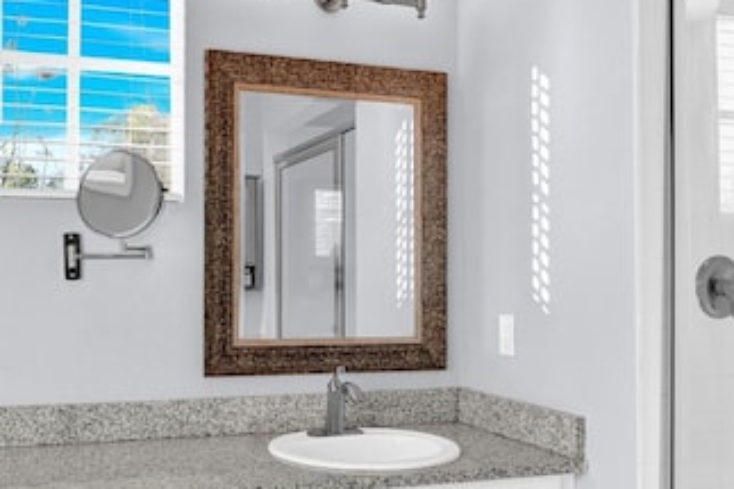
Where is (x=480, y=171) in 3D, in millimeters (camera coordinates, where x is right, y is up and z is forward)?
(327, 212, 2623)

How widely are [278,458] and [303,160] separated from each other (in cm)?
87

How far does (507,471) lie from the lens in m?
2.10

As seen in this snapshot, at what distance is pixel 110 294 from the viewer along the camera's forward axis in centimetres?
228

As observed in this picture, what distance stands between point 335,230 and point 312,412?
1.72 ft

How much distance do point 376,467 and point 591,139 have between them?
0.93 metres

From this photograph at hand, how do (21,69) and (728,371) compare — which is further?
(21,69)

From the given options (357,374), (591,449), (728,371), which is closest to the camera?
(728,371)

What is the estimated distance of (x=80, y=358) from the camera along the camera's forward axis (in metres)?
2.24

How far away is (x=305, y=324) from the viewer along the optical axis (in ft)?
8.17

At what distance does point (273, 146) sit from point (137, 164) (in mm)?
408

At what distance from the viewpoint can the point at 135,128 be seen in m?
2.31

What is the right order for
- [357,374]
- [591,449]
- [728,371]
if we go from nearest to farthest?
[728,371]
[591,449]
[357,374]

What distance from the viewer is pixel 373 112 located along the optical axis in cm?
261

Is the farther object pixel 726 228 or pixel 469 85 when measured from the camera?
pixel 469 85

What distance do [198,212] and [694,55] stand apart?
1268mm

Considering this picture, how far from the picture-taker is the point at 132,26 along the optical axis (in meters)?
2.31

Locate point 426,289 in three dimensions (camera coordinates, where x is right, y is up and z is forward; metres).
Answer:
(0.17, -0.14, 2.65)

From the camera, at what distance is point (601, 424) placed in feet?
6.97

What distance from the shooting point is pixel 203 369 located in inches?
93.4

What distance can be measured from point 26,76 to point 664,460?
5.88 feet

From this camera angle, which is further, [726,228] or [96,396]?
[96,396]

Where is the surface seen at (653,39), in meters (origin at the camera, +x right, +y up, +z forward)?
(0.63, 0.45, 2.04)
